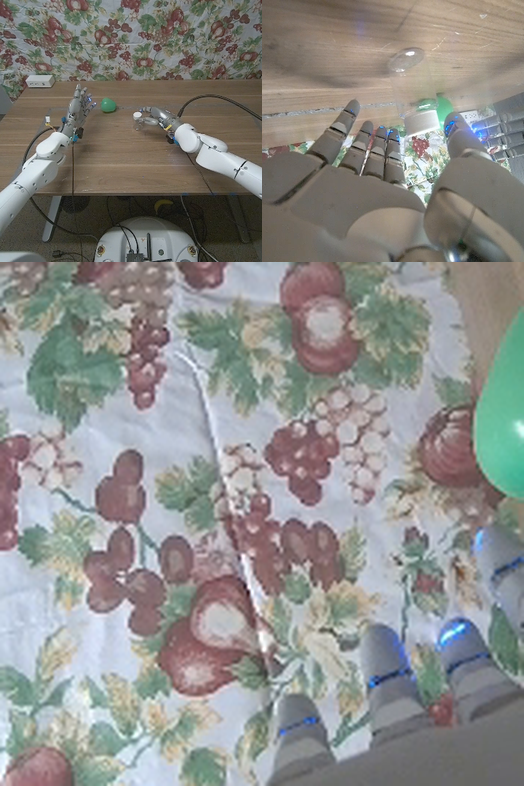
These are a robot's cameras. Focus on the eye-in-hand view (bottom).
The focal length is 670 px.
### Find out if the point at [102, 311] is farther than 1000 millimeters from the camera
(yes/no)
no

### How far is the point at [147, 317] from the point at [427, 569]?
approx. 298 millimeters

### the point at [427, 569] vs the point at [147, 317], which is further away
the point at [147, 317]

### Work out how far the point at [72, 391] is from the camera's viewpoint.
approx. 580 millimeters

